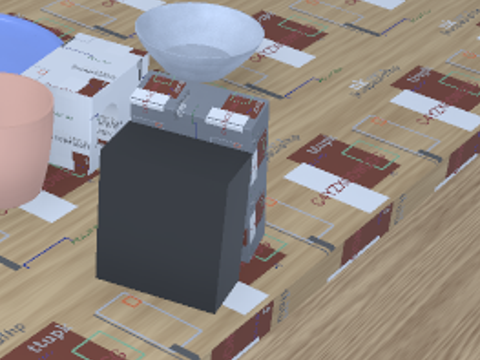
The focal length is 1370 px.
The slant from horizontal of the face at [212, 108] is 13 degrees.
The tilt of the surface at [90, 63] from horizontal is 0 degrees.
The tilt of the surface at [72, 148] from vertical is 0 degrees.
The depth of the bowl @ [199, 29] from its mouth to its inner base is 1.1 inches.
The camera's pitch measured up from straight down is 59 degrees.
